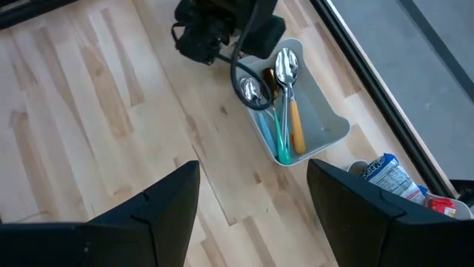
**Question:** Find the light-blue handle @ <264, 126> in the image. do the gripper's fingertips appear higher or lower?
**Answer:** lower

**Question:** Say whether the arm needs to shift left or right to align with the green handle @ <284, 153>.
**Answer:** right

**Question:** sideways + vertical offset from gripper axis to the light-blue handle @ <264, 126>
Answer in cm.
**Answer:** right by 4.2 cm, then down by 9.5 cm

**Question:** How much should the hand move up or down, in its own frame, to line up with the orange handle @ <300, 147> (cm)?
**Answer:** down by 12.4 cm

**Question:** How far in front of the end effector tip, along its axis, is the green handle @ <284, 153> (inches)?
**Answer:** 11.8 in

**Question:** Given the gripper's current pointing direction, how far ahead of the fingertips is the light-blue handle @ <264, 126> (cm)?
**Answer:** 33.8 cm

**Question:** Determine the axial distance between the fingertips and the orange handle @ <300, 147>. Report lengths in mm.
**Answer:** 306 mm

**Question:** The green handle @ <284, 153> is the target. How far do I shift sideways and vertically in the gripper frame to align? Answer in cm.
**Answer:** right by 7.6 cm, then down by 13.3 cm

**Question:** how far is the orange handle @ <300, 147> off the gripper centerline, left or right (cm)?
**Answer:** right by 10.6 cm

